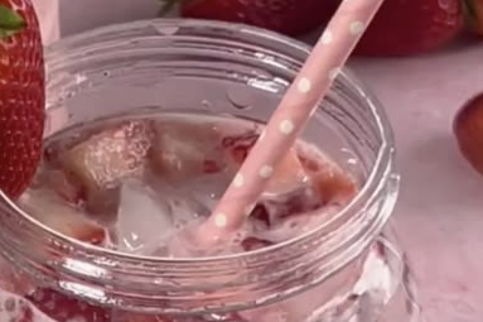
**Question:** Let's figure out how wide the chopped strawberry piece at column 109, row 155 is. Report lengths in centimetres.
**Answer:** 1.1 cm

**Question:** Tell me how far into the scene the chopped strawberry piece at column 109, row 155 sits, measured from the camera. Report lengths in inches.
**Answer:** 21.4 in

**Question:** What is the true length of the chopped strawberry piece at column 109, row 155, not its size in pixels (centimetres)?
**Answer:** 1.7 cm

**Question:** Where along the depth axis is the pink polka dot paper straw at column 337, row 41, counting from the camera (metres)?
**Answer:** 0.491 m

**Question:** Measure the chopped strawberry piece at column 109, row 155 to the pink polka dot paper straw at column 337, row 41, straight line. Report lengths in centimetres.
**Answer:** 6.7 cm

